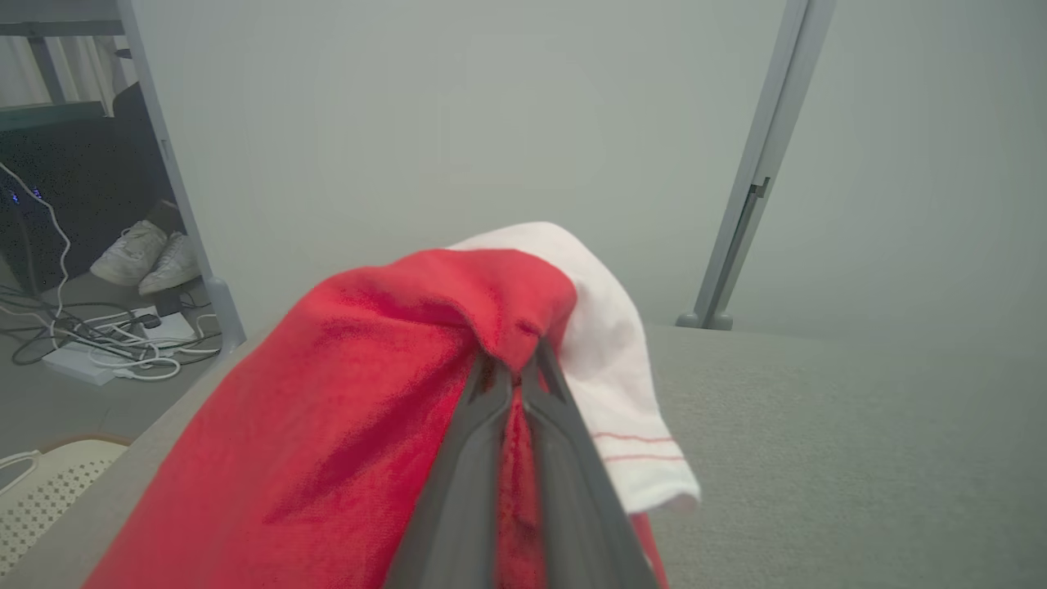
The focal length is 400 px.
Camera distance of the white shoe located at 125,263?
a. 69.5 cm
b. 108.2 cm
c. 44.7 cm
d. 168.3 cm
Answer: b.
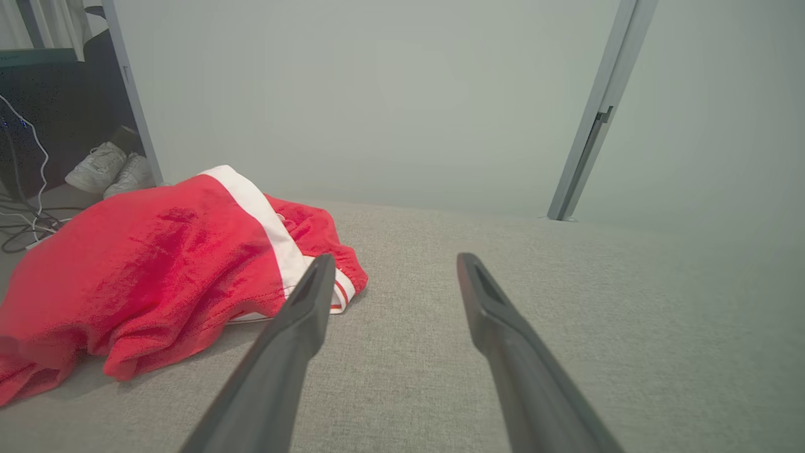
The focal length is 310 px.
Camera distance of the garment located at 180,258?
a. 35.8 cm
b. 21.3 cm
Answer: b.
